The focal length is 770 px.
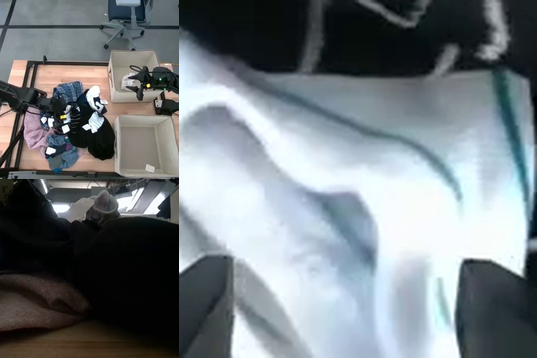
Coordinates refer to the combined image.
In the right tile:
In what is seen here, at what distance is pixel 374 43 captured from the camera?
11.2cm

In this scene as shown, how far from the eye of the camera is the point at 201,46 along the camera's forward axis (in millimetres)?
112

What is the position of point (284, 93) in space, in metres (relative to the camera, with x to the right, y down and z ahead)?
(-0.011, -0.013, 0.116)

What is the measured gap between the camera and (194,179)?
111 millimetres

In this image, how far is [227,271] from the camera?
99mm

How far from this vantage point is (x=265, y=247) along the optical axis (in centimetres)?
11.6

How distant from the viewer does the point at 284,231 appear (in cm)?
11.6

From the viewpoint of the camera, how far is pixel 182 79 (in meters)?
0.110

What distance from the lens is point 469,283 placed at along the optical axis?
0.330 feet

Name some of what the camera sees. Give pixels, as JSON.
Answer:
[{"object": "white sock", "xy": [294, 179]}]

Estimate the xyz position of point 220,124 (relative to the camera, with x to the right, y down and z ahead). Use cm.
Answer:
(-2.1, -0.8, 11.4)
